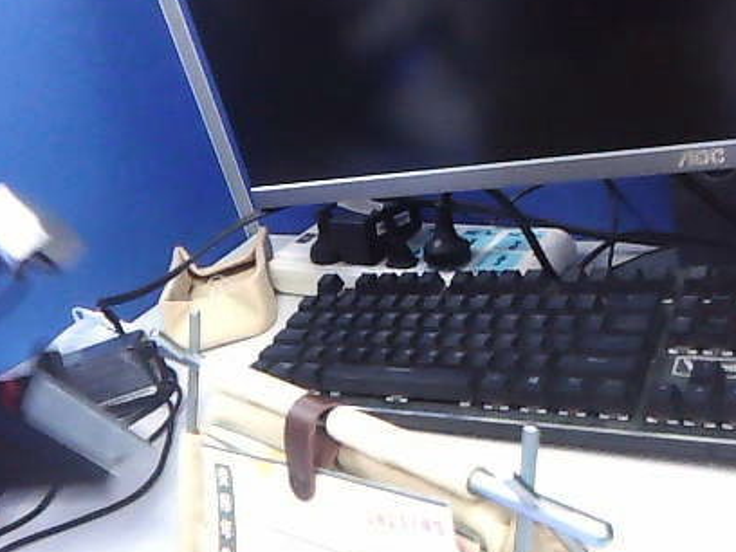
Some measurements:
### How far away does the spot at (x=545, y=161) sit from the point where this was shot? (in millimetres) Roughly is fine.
492 millimetres.

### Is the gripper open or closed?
It's hard to tell, because the gripper's jaws can't be made out clearly in this view.

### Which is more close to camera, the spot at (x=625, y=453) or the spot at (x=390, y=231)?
The spot at (x=625, y=453).

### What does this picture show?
A cluttered white desk with a black keyboard, a monitor, a power strip with plugs, cables, and a tan pouch, against a blue partition.

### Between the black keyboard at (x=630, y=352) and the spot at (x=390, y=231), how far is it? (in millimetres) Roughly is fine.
262 millimetres.

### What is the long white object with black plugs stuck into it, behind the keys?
A power strip

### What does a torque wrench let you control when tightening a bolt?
It lets you control how much turning force is applied to the bolt.

